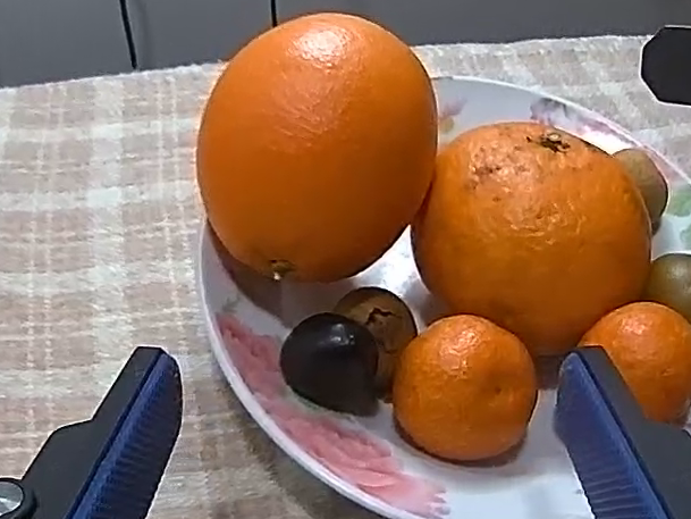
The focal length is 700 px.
Operator: If your eyes travel up the frame, which of the big orange at <317, 142> or the small dark round fruit at <329, 357> is the final one they meet?
A: the small dark round fruit
B: the big orange
Robot: B
Operator: Which one would leave more free room on a small plate if set down on it, the big orange at <317, 142> or the small dark round fruit at <329, 357>?
A: the big orange
B: the small dark round fruit
Robot: B
Operator: If the robot turns its camera a little to the left, does the floral white plate at <525, 501> move toward the middle of the view?
A: no
B: yes
Robot: A
Operator: Counting pixel rows from the top of the image, which of the big orange at <317, 142> or the small dark round fruit at <329, 357> has the higher row index?
A: the big orange
B: the small dark round fruit
Robot: B
Operator: Imagine arms parked at each side of the frame. Which arm, right or left, would need to stretch less to reach the floral white plate at <525, 501>?
A: left
B: right
Robot: B
